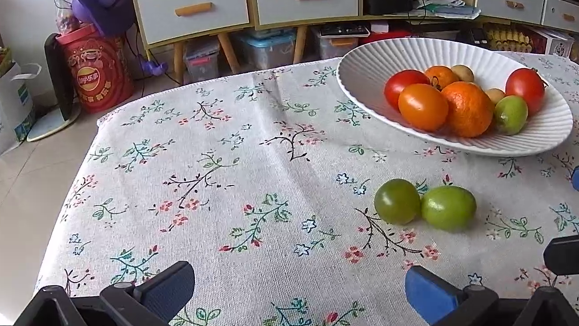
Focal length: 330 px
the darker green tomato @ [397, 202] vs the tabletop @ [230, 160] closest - the darker green tomato
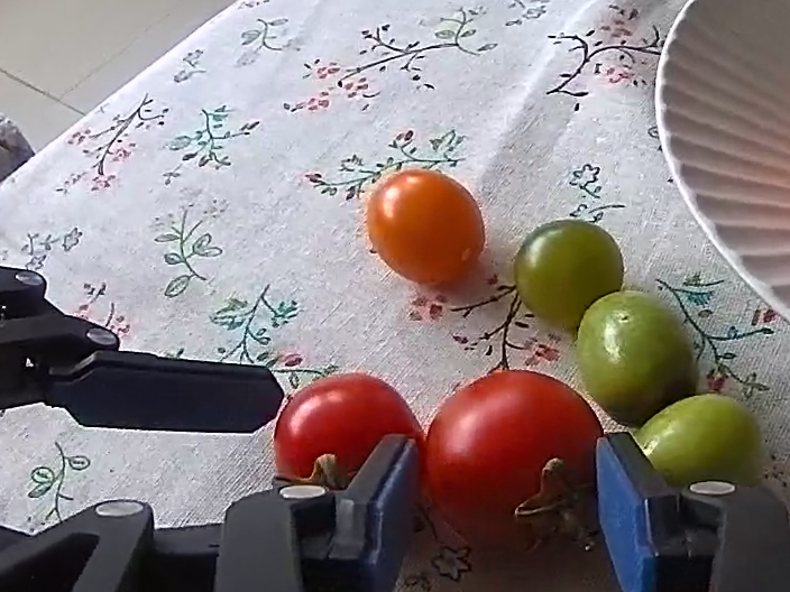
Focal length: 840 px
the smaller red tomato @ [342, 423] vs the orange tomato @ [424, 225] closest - the smaller red tomato
